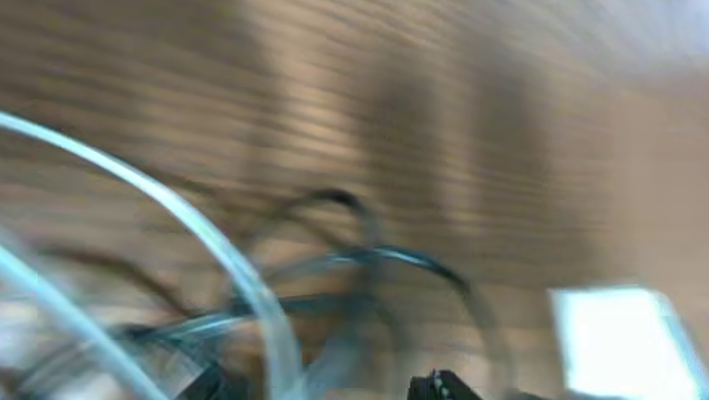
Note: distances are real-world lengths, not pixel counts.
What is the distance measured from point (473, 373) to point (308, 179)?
0.166m

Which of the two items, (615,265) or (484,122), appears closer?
(484,122)

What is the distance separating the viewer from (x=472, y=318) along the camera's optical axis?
10.78 inches

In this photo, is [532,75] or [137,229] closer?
[137,229]

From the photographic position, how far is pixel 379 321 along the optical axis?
0.224m

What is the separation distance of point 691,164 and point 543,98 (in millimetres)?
297

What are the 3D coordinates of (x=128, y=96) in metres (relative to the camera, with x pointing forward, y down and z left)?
(0.143, -0.031, 0.067)

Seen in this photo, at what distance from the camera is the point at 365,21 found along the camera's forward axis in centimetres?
20.1

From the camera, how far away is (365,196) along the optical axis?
210 mm

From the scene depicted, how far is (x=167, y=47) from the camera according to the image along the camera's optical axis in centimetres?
14.9

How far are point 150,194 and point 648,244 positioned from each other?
438 mm

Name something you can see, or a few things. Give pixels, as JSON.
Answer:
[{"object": "white cable", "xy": [215, 242]}]

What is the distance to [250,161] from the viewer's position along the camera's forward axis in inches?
6.77

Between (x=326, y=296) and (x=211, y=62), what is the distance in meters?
0.101

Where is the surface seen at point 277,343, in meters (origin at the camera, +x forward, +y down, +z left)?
(0.186, 0.056, 0.030)

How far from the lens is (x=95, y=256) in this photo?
0.140 meters

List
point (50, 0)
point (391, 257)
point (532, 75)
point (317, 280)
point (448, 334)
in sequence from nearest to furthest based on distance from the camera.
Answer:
point (50, 0), point (317, 280), point (391, 257), point (448, 334), point (532, 75)

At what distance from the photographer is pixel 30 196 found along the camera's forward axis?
128 millimetres
